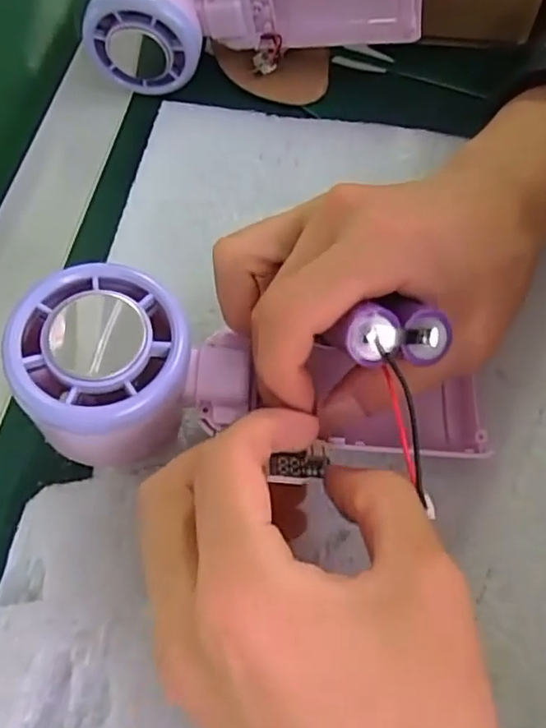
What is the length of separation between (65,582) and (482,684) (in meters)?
0.139

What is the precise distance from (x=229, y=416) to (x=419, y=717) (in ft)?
0.349

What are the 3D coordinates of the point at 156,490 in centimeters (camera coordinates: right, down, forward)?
(-3.3, 3.6, 18.8)

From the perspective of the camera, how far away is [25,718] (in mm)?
211

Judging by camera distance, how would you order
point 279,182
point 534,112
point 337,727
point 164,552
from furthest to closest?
point 279,182 → point 534,112 → point 164,552 → point 337,727

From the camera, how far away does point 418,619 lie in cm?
15.1

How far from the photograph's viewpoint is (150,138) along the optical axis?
299 millimetres

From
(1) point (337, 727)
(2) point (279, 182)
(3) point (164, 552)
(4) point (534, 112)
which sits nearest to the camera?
(1) point (337, 727)

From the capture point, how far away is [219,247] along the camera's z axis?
0.697 ft

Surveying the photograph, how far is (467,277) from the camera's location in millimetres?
195

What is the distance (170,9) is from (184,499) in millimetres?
230

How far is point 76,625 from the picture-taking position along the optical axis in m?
0.218

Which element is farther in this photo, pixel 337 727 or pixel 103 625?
pixel 103 625

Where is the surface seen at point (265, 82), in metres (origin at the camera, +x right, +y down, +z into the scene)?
(-0.004, -0.151, 0.319)

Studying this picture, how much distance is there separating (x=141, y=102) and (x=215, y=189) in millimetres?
78

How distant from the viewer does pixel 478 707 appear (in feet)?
0.484

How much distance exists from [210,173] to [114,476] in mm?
146

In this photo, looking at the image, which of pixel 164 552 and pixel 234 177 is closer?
pixel 164 552

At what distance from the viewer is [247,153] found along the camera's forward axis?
295 millimetres

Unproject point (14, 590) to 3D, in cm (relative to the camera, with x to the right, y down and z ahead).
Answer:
(-8.7, 7.5, 22.6)

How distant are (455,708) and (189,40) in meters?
0.293

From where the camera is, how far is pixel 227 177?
291 mm

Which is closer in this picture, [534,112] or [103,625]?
[103,625]
